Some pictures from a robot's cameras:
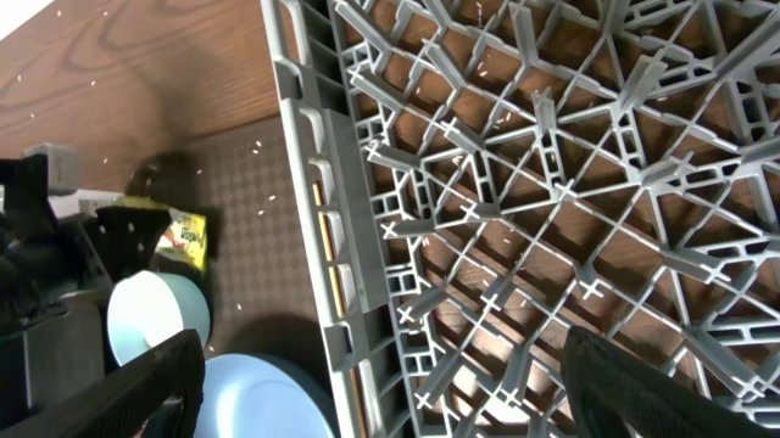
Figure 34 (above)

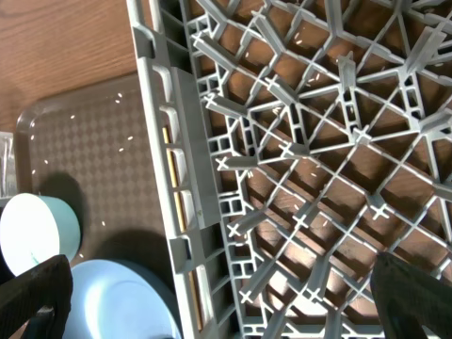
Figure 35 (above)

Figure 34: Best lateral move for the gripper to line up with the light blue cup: left.
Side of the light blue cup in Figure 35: left.
